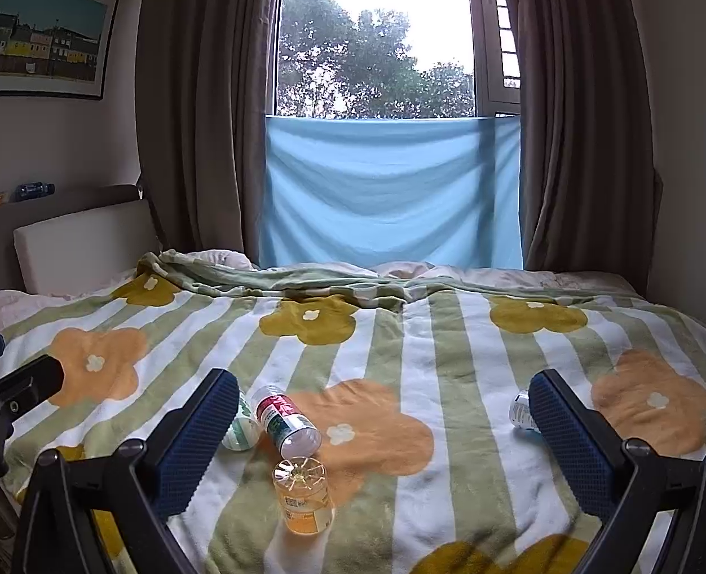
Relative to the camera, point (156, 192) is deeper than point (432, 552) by 95.5 cm.
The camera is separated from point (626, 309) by 66.6 cm.
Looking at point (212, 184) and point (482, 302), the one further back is point (212, 184).
